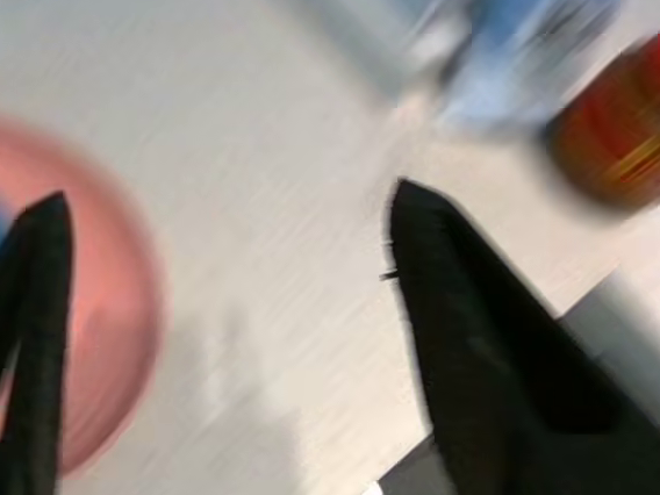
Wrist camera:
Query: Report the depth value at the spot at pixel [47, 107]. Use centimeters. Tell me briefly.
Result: Looks like 40.3 cm.
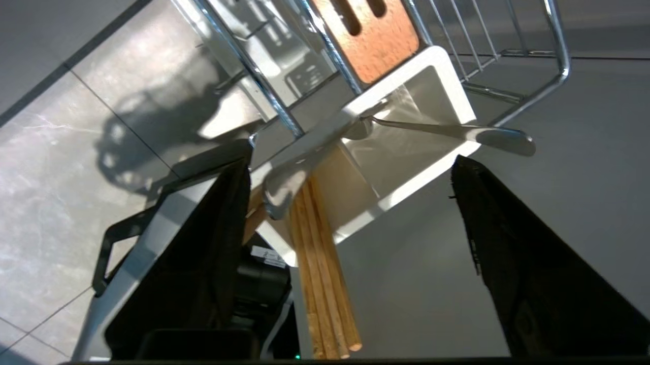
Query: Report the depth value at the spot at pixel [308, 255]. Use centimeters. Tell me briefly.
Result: Looks like 21.7 cm.
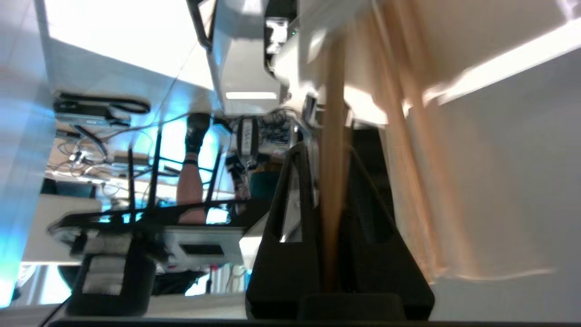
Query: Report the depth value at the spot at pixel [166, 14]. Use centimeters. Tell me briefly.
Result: Looks like 79.2 cm.
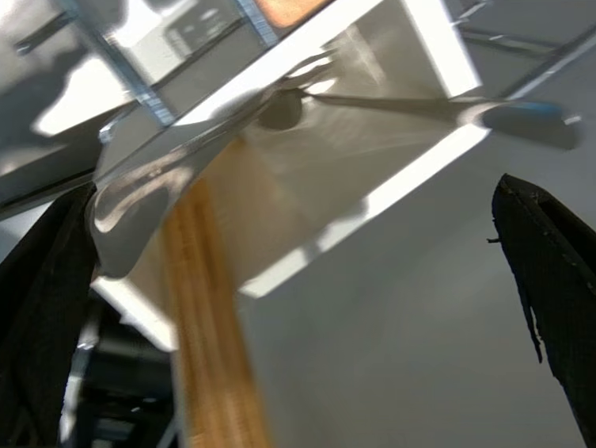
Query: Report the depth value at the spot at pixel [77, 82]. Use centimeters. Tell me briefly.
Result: Looks like 67.8 cm.
